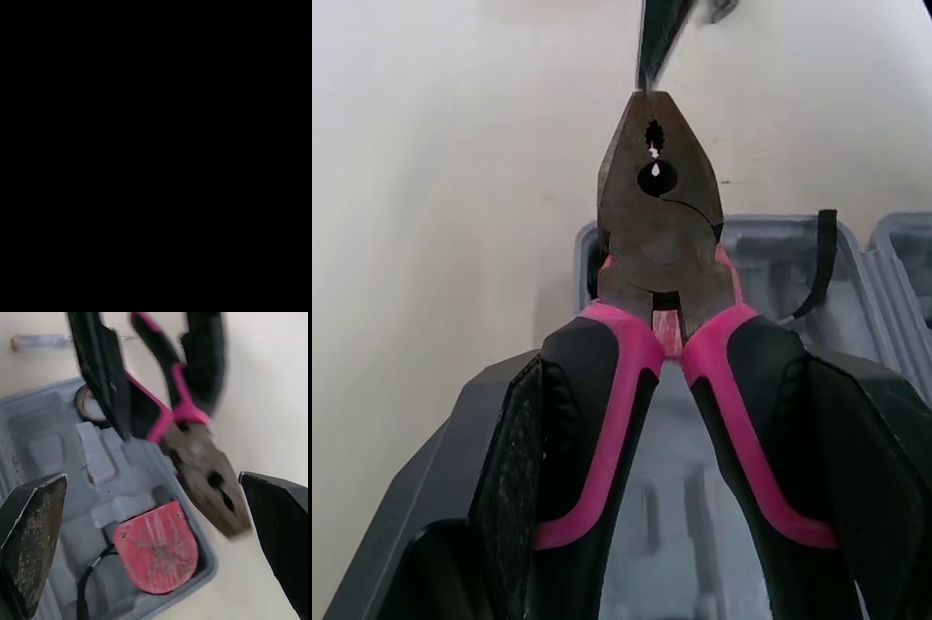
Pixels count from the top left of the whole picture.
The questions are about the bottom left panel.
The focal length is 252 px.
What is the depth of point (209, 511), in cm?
11.8
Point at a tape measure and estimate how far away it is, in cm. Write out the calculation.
Position in the image: (157, 546)
Edges: (141, 514), (174, 588)
Size in the image = sqrt((174 - 141)^2 + (588 - 514)^2) = 81 px
Physical size ≈ 5.7 cm
Depth = focal length * physical size / size in the image = 252 * 5.7 / 81 = 17.7 cm
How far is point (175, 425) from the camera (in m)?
0.133
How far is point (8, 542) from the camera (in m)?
0.057
